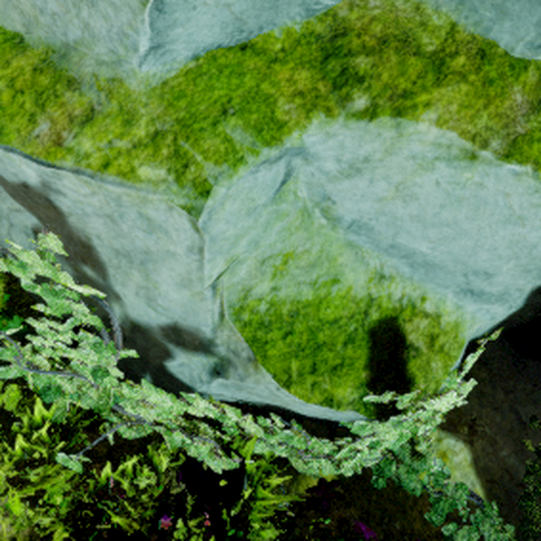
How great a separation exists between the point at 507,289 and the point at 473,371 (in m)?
2.19

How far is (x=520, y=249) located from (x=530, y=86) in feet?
3.21

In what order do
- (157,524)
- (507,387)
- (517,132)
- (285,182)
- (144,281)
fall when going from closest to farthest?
(517,132)
(285,182)
(144,281)
(157,524)
(507,387)

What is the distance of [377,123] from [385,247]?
3.17 ft

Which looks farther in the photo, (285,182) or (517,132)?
(285,182)

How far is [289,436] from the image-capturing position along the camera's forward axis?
166 inches

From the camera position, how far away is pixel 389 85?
3.26 m

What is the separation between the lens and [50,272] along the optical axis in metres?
3.02

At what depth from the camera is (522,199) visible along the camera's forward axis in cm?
333

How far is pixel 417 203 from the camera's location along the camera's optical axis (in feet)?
11.7

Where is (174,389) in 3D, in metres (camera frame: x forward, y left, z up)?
(4.74, 0.67, -0.86)

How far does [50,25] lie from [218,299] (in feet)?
6.27

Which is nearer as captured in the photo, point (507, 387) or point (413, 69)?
point (413, 69)

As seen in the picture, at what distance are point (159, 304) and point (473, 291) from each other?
6.87 feet

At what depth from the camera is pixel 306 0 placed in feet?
10.9

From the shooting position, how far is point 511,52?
3272 mm

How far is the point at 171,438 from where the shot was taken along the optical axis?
13.7 feet

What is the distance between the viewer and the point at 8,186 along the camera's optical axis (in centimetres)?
413

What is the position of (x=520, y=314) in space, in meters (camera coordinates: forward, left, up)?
(4.49, -1.91, -0.32)

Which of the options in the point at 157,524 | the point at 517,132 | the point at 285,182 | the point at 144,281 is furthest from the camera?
the point at 157,524

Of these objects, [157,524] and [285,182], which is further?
[157,524]

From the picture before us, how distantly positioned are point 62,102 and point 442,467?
13.8 ft

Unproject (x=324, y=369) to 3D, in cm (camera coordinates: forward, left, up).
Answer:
(403, -37, -63)
